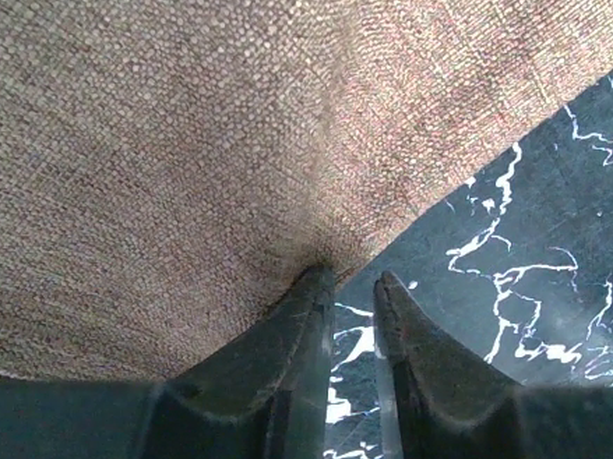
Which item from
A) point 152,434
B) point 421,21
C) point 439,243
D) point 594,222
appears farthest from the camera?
point 594,222

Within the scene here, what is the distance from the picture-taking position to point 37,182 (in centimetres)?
9.9

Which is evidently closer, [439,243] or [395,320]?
[395,320]

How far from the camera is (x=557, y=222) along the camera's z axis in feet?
0.60

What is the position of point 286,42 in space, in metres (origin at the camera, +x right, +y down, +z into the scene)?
(-0.003, -0.030, 0.095)

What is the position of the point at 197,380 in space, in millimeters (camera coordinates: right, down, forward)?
(-14, 19, 80)

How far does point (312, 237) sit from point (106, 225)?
43mm

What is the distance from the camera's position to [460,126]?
0.422 ft

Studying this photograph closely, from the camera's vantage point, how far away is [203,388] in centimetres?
7.7

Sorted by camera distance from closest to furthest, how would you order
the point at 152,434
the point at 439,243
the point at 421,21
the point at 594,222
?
the point at 152,434, the point at 421,21, the point at 439,243, the point at 594,222

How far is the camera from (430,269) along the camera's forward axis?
0.17 meters

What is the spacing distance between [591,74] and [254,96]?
83mm

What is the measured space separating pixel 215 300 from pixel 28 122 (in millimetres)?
59

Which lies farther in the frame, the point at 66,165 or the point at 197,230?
the point at 197,230

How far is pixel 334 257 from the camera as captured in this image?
0.14m

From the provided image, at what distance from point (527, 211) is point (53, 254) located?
12.5 cm

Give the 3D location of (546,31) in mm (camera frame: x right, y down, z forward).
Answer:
(49, -40, 117)

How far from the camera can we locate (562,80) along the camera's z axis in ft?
0.43

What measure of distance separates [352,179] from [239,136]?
0.099ft

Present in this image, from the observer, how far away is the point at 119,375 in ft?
0.46

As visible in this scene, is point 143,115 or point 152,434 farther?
point 143,115

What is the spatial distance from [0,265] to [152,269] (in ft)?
0.09

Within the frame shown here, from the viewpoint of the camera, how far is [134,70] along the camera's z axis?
0.09 metres
